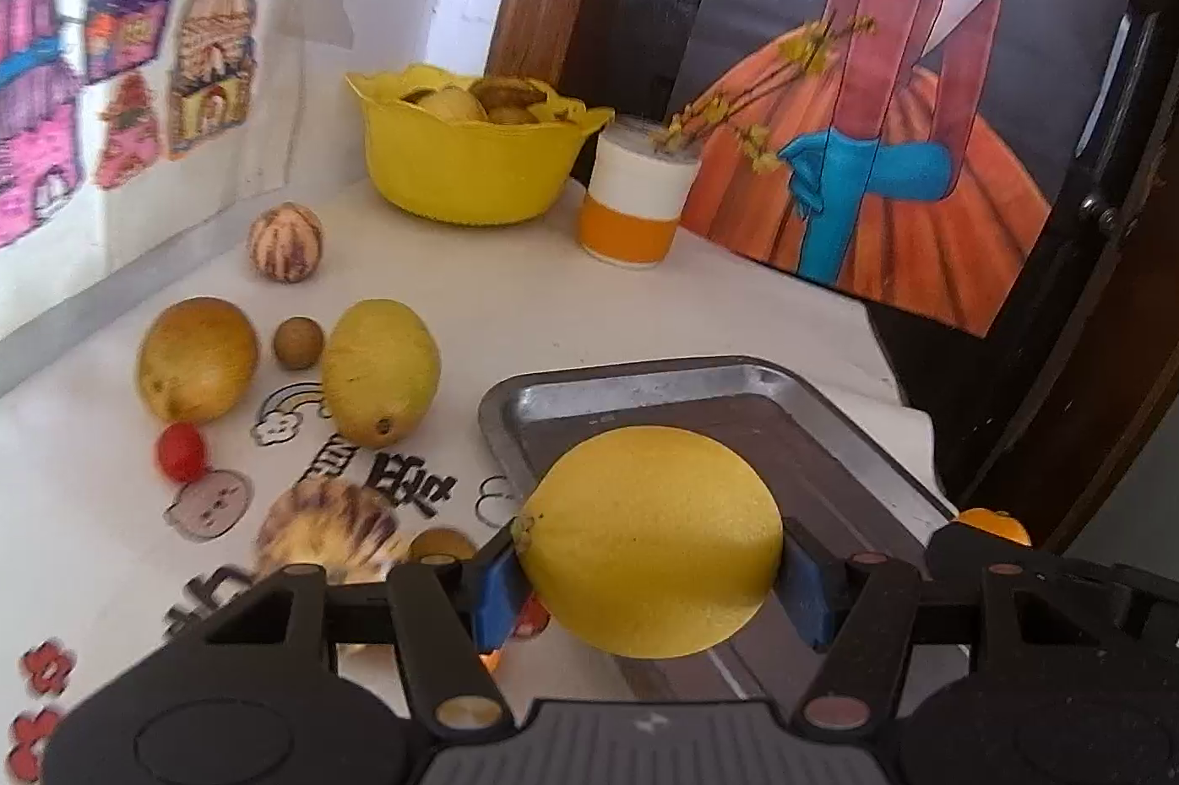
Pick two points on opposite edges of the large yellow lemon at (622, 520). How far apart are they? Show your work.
True size ≈ 5.3 cm
Edge pixels: (552, 468), (752, 615)
Size in the image = √((752 − 552)² + (615 − 468)²) = 248 px
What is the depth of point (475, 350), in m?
0.333
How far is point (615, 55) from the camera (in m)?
0.714
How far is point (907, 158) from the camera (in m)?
0.764
